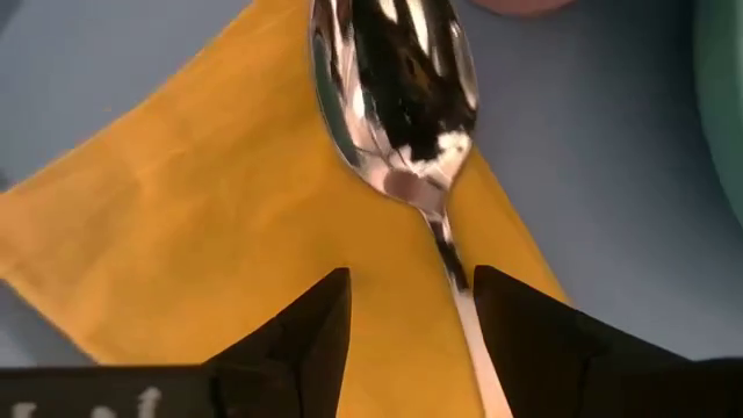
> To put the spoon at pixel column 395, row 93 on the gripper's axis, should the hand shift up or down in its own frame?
In the gripper's frame, pointing straight at the spoon at pixel column 395, row 93 requires the gripper to move up.
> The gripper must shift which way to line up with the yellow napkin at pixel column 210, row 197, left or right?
Compared with the jaws, the yellow napkin at pixel column 210, row 197 is off to the left.
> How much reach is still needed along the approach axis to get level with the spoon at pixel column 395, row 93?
For the fingertips to be even with the spoon at pixel column 395, row 93, the arm must advance 5 millimetres.
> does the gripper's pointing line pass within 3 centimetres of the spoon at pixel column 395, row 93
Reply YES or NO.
NO.
